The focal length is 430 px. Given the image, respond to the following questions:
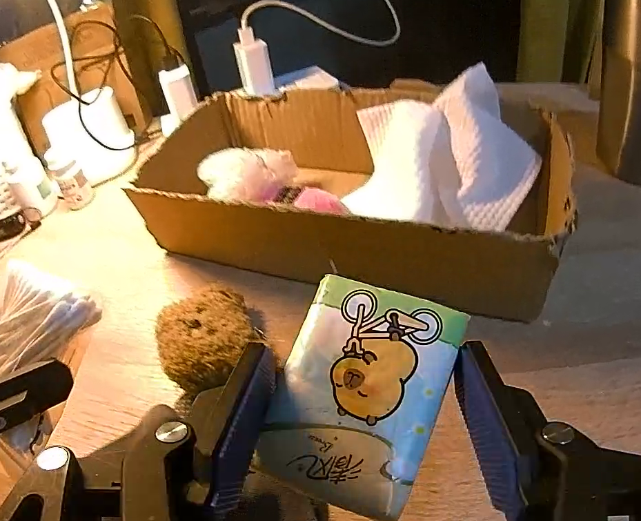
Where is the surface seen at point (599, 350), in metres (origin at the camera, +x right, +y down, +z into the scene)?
(0.143, 0.049, 0.183)

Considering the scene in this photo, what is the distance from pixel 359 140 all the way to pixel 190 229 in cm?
13.8

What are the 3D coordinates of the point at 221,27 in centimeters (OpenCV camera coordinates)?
(-16.0, -35.1, 56.8)

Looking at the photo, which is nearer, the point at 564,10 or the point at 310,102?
the point at 310,102

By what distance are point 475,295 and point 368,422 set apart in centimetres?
12.2

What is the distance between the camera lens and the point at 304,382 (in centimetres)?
11.2

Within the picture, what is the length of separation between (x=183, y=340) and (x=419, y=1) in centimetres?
80.7

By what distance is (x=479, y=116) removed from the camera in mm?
225

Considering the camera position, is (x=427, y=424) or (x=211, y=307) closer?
(x=427, y=424)

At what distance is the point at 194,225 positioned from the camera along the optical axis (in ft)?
0.812

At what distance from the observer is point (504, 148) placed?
0.227 m

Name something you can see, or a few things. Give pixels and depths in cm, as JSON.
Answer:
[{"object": "tissue pack", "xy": [370, 395], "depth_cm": 10.7}, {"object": "cardboard box", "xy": [370, 243], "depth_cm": 19.8}, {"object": "brown plush toy", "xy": [204, 340], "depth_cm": 19.6}, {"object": "white towel", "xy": [439, 161], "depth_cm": 23.2}]

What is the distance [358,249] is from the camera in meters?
0.206

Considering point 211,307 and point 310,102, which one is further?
point 310,102

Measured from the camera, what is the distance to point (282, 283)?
261 millimetres

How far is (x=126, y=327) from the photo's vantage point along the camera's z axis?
0.256m

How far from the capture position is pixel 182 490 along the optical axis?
0.228 ft

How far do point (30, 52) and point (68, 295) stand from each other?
1.264 ft
